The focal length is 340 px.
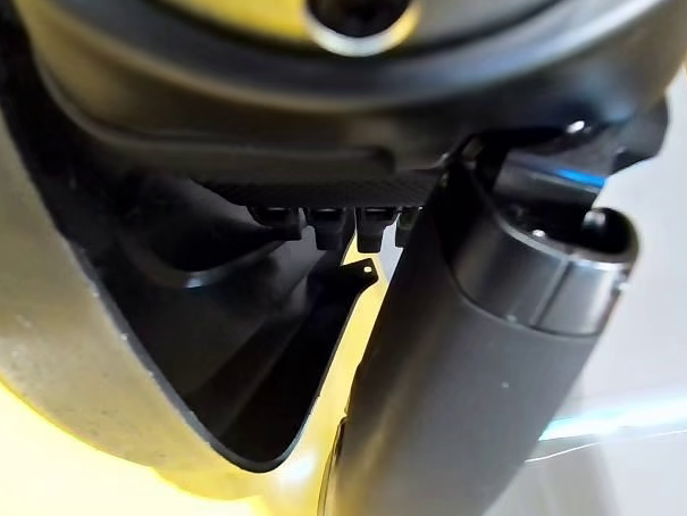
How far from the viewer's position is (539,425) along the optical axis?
71 mm

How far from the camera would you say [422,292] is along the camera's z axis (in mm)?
72

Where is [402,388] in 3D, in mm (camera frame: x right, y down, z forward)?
(14, 31, 79)

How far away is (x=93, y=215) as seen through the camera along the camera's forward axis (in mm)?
97

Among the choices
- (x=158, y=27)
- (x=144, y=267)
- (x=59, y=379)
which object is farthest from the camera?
(x=144, y=267)

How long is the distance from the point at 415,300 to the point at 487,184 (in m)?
0.027

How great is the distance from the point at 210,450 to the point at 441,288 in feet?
0.217

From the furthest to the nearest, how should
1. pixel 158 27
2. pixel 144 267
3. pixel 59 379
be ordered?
pixel 144 267 → pixel 59 379 → pixel 158 27

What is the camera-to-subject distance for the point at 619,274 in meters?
0.059

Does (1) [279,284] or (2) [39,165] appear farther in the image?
(1) [279,284]

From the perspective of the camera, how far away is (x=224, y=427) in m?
0.115

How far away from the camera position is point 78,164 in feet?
0.219

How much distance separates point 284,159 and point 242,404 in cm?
10.0

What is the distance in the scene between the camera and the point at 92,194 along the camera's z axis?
0.294 ft

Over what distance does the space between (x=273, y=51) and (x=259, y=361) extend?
4.75 inches

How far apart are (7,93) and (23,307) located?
3.9 centimetres

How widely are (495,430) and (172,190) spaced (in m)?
0.136

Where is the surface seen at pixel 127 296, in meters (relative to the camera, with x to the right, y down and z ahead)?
(-0.079, 0.014, 0.127)

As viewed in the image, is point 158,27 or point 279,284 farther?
point 279,284

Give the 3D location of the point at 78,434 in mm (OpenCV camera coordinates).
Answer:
(-64, 43, 83)

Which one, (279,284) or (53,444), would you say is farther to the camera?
(279,284)

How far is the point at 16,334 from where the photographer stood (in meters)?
0.071

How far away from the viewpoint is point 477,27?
0.048m
